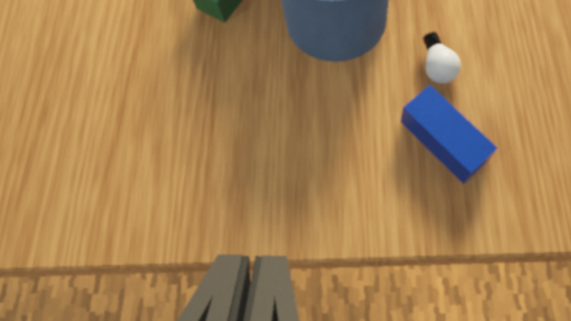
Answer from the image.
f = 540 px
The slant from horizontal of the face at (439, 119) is 0 degrees.
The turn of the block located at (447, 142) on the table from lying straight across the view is 51 degrees.
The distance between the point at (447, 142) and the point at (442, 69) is 6 cm.
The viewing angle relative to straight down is 20 degrees.
